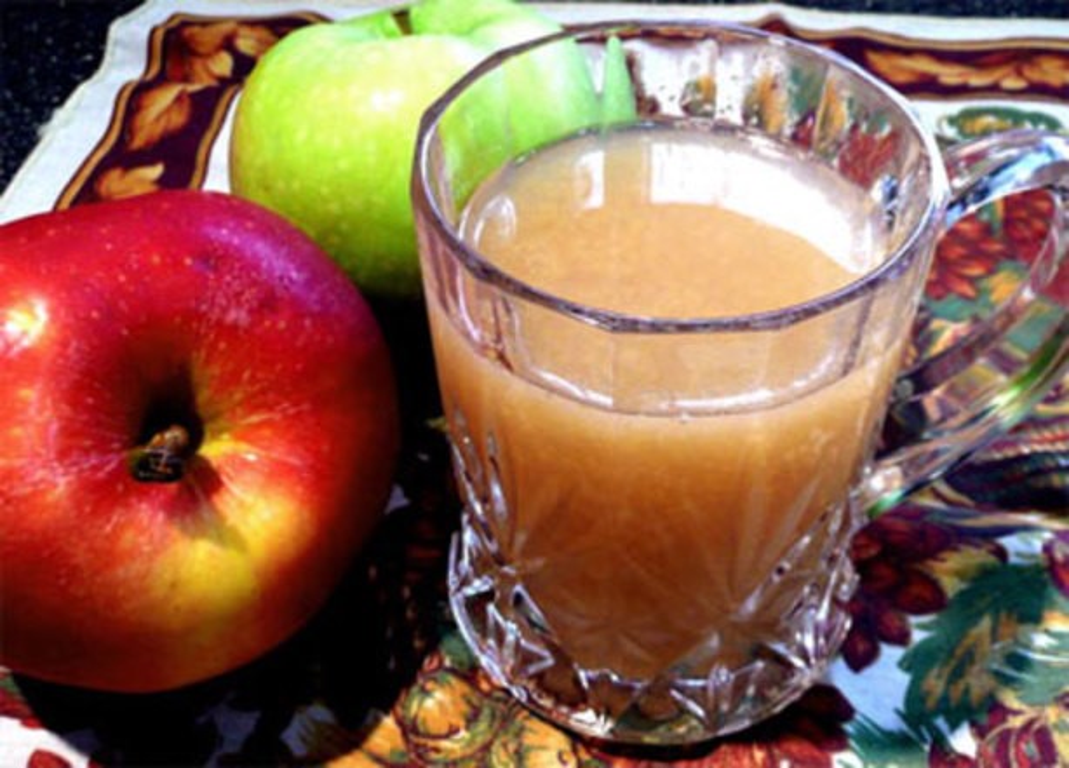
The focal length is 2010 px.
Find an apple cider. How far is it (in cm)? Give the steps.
Position in the image: (664, 418)
Opposite edges: (648, 674), (674, 131)
Apparent size = √((674 - 648)² + (674 - 131)²) = 544 px
Actual size ≈ 9.8 cm
Depth = focal length × actual size / apparent size = 2010 × 9.8 / 544 = 36.2 cm
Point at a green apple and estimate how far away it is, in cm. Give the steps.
Position in the image: (345, 140)
Opposite edges: (338, 262), (356, 21)
Apparent size = √((356 - 338)² + (262 - 21)²) = 242 px
Actual size ≈ 5.1 cm
Depth = focal length × actual size / apparent size = 2010 × 5.1 / 242 = 42.4 cm
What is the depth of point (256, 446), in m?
0.370
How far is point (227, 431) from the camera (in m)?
0.371
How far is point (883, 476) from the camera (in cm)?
39.9
